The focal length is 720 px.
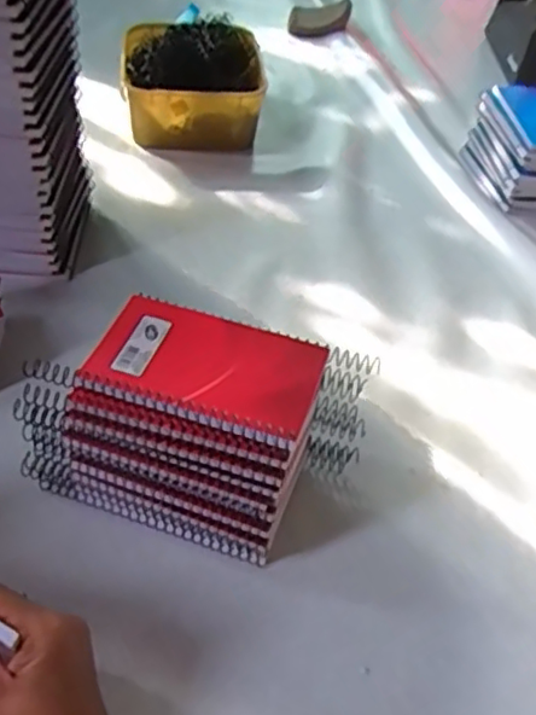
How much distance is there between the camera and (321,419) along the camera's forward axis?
480mm

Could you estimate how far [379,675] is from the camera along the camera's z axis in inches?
16.11

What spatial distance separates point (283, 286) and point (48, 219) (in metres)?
0.211

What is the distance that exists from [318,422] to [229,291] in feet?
0.649

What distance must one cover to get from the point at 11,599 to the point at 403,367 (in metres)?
0.355

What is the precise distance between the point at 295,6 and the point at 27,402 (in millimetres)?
889

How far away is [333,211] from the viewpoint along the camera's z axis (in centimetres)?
74.9

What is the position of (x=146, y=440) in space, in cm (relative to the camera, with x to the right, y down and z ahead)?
(-6.9, 4.7, 40.4)

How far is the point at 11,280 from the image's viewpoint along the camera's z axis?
61.0cm

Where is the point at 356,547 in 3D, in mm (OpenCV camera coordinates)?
(56, 122, 468)

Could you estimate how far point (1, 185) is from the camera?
55.8cm

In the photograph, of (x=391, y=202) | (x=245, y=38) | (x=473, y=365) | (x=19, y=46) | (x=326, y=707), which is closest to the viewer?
(x=326, y=707)

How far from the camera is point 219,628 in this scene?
417 millimetres

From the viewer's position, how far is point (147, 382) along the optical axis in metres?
0.405

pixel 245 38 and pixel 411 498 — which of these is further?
pixel 245 38

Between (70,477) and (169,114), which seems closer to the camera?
(70,477)

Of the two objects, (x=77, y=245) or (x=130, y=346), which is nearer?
(x=130, y=346)

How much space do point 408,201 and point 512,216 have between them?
0.106 meters

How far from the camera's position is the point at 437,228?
29.06 inches

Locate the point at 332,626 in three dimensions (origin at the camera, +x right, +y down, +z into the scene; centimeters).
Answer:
(3.8, 15.8, 42.7)

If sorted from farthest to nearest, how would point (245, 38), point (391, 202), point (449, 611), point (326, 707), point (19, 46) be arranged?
point (245, 38) → point (391, 202) → point (19, 46) → point (449, 611) → point (326, 707)

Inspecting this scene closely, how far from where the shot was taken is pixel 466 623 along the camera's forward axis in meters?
0.436

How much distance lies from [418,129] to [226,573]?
0.621 meters
